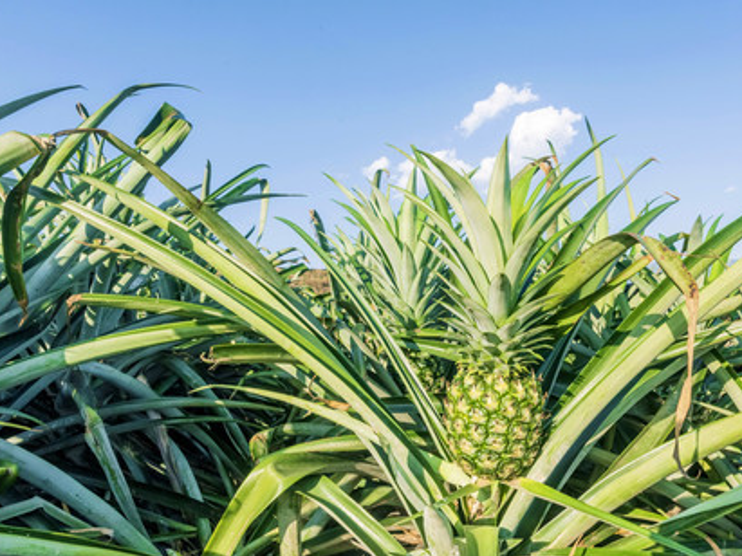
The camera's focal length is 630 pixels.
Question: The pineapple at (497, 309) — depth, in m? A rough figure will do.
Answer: 0.71m

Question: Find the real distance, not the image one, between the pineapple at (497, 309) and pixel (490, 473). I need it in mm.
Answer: 182mm

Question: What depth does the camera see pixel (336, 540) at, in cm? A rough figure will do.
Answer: 81cm

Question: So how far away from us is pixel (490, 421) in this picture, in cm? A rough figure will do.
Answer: 67cm

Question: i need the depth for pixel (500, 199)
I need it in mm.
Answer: 703mm

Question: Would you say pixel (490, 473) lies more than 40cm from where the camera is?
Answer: yes

